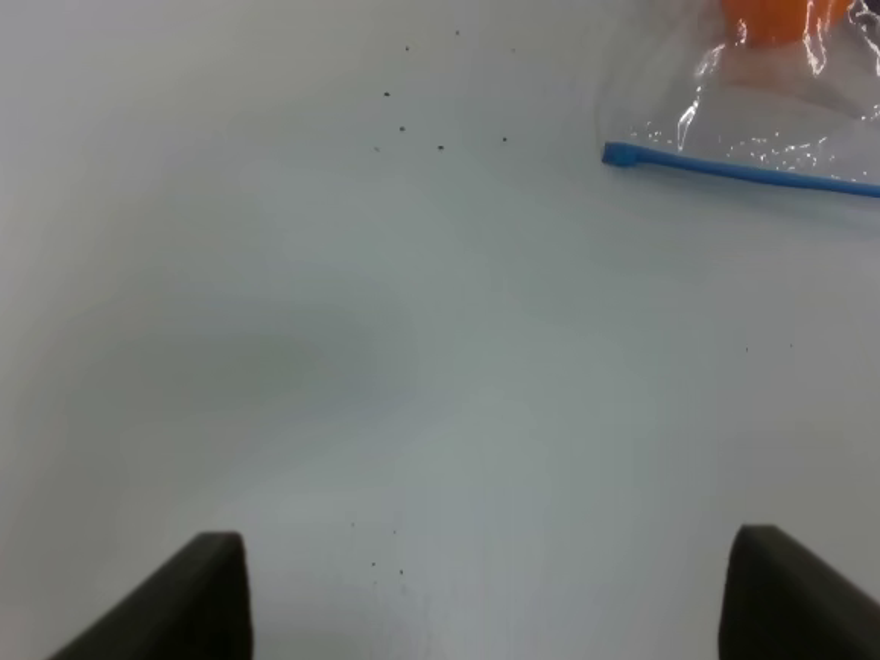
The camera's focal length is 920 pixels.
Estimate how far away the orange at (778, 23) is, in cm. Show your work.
Physical span ~ 6.0 cm
Opposite edges: (727, 23), (835, 23)
Span in pixels = 835 - 727 = 108 px
Depth = focal length * physical span / span in pixels = 920 * 6.0 / 108 = 51.1 cm
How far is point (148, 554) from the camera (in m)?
0.334
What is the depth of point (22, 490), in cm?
34.9
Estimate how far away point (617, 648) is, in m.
0.318
